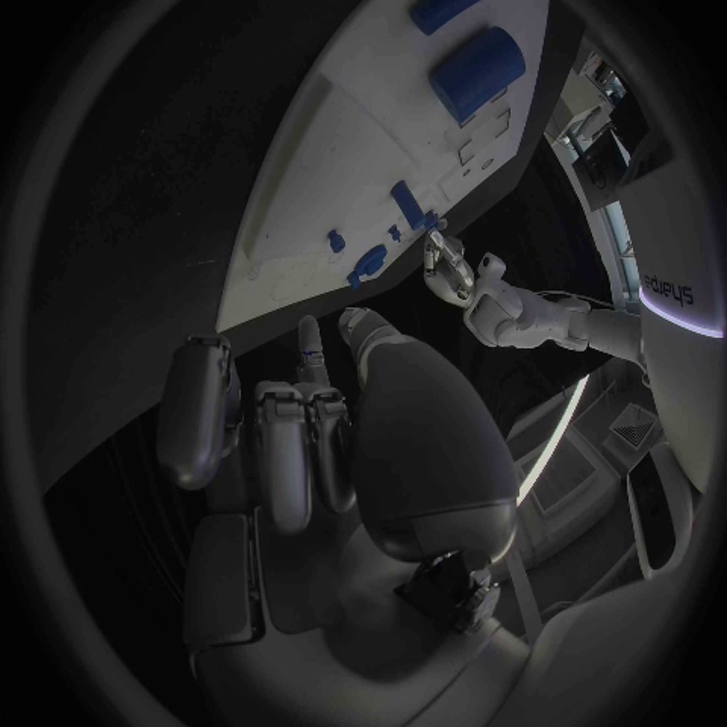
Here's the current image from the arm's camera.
<question>Let me know the depth of the surface at x=346, y=227.</question>
<answer>17.9 centimeters.</answer>
<question>Tell me the distance from the viewpoint to the surface at x=314, y=206.</question>
<answer>12.5 centimeters.</answer>
<question>Tell me the distance from the viewpoint to the surface at x=420, y=203.</question>
<answer>24.2 centimeters.</answer>
